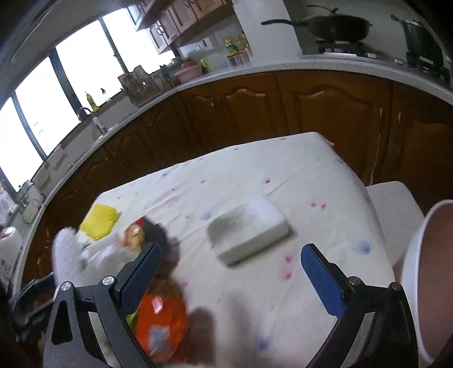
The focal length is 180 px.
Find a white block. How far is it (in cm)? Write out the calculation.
Position in the image: (249, 229)
Endpoints: (213, 248), (279, 210)
Apparent size = sqrt((279 - 213)^2 + (248 - 210)^2) = 76 px
Physical size: about 7.7 cm
Depth = focal length * physical size / apparent size = 180 * 7.7 / 76 = 18.2 cm
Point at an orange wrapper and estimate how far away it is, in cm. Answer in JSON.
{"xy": [161, 311], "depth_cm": 11.2}
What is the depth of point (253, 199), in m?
0.193
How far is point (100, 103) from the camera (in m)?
1.147
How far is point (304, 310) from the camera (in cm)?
11.7
